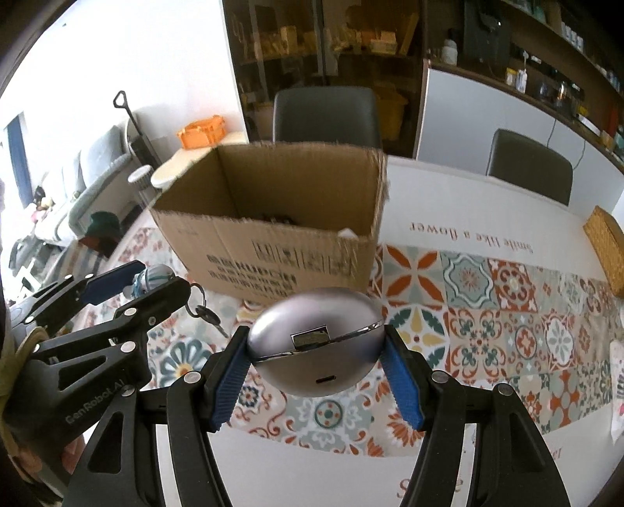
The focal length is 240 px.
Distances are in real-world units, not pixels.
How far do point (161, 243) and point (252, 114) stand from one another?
97.3 centimetres

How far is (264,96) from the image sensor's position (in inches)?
37.68

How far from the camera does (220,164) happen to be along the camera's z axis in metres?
0.309

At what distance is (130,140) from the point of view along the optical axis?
1.244 meters

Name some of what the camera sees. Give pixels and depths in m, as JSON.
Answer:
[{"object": "silver egg-shaped case", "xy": [316, 343], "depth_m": 0.088}, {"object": "table", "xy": [488, 312], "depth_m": 0.271}]

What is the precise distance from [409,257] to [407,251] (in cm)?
1.3

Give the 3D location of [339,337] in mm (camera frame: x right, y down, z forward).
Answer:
(9, 26, 89)

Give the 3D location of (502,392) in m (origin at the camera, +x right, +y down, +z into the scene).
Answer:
(0.063, 0.041, 0.054)

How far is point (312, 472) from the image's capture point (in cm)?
18.1

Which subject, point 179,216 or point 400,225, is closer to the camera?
point 179,216

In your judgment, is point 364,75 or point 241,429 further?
point 364,75

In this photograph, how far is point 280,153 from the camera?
27.5 cm

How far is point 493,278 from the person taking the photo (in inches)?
11.96

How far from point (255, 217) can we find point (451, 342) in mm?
348

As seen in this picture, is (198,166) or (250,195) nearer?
(198,166)

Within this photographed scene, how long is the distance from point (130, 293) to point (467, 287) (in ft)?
1.277

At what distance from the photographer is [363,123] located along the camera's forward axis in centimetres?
72.2

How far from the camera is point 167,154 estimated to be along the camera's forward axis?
5.187 feet
